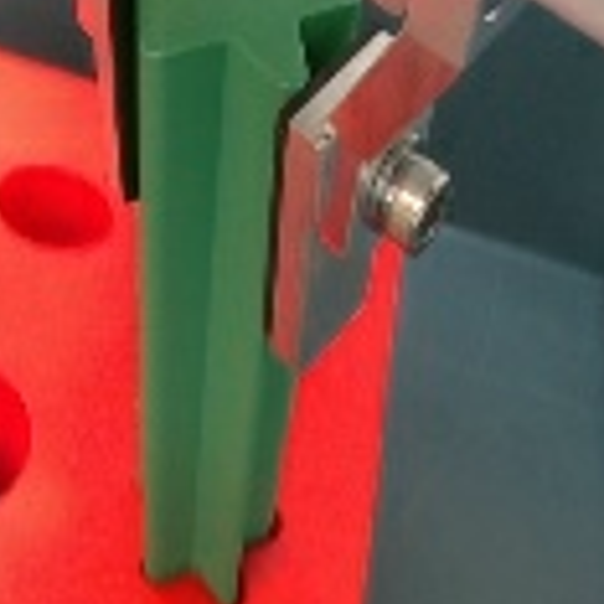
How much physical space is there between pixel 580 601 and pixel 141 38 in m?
0.215

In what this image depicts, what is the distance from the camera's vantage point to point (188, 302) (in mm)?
159

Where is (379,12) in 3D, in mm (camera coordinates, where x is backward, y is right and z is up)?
(-321, 28, 82)

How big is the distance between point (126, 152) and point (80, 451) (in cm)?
7.3

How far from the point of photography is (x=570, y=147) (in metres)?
0.338

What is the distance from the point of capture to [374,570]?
26.7 cm

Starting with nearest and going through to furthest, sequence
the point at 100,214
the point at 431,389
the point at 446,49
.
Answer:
the point at 446,49 → the point at 100,214 → the point at 431,389

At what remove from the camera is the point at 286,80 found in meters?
0.132

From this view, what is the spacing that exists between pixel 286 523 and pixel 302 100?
10.5 centimetres

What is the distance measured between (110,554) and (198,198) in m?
0.082

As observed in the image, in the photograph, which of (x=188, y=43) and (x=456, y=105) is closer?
(x=188, y=43)

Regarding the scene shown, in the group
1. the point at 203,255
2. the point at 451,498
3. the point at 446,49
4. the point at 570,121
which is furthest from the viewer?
the point at 570,121

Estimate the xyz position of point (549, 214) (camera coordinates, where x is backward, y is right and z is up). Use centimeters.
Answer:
(-35.1, 10.1, 2.6)

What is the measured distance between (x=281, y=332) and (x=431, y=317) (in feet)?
0.623

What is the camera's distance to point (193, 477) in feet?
0.613

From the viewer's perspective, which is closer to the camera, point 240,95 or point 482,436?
point 240,95

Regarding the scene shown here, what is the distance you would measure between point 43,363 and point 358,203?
0.406 feet

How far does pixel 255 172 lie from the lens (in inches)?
5.53

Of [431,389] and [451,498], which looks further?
[431,389]

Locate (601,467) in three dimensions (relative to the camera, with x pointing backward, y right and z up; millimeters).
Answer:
(-309, 109, -46)

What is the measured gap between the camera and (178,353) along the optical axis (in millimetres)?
165

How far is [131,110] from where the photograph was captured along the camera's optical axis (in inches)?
6.24

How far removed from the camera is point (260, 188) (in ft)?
0.462
